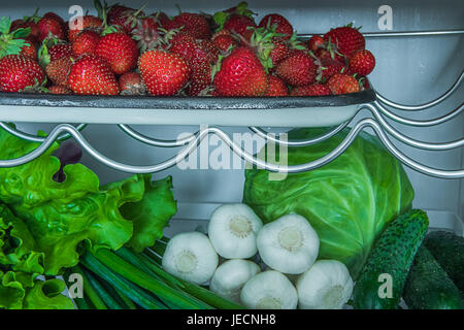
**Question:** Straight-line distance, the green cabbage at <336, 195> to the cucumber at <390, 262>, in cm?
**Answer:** 8.7 cm

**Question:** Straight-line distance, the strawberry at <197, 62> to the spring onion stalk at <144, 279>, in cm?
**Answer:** 20.0 cm

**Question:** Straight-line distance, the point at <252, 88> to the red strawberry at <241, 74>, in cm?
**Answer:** 1.3 cm

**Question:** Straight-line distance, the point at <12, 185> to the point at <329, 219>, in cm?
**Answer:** 29.2 cm

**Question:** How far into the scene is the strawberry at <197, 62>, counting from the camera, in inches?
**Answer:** 22.8 in

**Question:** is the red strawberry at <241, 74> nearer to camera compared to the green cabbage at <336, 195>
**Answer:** yes

